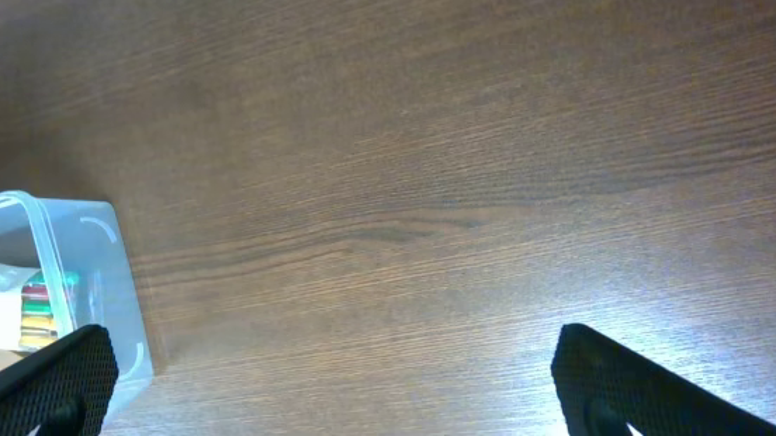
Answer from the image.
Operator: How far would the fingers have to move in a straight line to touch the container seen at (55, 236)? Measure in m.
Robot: 0.290 metres, roughly.
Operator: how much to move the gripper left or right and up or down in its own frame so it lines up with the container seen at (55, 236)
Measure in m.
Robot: It's 0.190 metres to the left and 0.095 metres down in the gripper's frame.
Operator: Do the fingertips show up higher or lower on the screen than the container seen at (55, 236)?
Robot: The fingertips are lower in the photo.
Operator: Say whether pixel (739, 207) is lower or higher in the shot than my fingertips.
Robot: Pixel (739, 207) is higher in the shot.
